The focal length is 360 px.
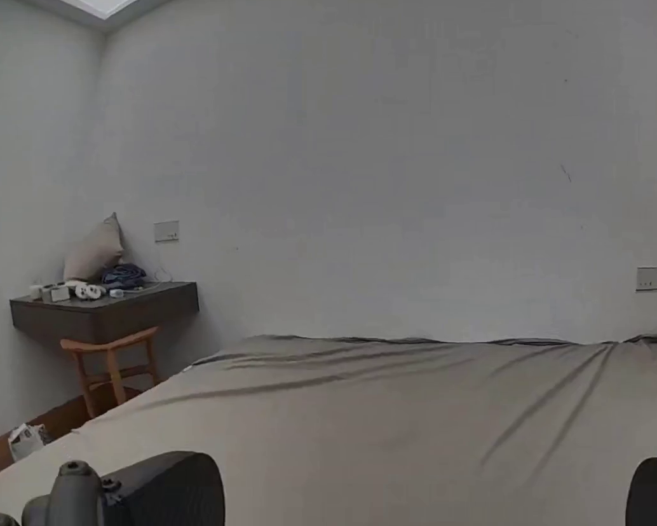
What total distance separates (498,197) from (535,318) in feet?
1.595

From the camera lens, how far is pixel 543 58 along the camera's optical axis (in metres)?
1.092

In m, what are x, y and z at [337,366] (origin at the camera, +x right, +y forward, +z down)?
(0.022, 1.149, 0.334)

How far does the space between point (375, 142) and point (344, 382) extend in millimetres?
888

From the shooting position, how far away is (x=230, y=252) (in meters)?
1.617

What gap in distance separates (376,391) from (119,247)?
1514 mm

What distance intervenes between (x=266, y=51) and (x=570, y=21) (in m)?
1.315

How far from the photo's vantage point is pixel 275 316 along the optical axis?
5.132 feet

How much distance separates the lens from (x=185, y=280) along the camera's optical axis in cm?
173.0

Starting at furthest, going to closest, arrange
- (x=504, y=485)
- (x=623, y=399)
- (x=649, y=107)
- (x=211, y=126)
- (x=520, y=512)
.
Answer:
(x=211, y=126)
(x=649, y=107)
(x=623, y=399)
(x=504, y=485)
(x=520, y=512)

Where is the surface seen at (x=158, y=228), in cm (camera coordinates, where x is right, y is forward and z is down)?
(-88.0, 176.0, -18.2)

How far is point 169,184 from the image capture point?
1720mm

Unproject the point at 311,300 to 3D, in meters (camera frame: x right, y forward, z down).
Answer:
(-0.072, 1.496, 0.153)

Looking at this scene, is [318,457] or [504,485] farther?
[318,457]

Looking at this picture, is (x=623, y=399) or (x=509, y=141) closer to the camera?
(x=623, y=399)

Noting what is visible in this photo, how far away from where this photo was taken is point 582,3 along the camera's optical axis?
3.257 feet

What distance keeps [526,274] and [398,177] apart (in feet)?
2.004

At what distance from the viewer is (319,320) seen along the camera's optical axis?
149.1 cm

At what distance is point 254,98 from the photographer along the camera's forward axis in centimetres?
152.3

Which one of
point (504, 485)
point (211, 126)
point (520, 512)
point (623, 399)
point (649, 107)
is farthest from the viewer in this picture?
point (211, 126)

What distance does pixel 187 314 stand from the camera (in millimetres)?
1636

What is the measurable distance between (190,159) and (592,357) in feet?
6.212

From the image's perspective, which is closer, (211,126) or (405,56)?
(405,56)
